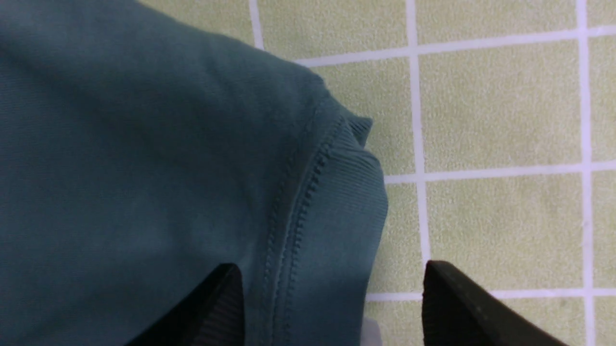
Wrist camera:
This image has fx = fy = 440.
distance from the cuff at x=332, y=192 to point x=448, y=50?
Best guess: 2.4 inches.
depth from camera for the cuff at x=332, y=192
5.7 inches, roughly.
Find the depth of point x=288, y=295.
Around 5.8 inches.
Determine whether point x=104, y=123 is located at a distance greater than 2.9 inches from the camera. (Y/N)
Y
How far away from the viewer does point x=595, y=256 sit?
The depth is 5.9 inches.
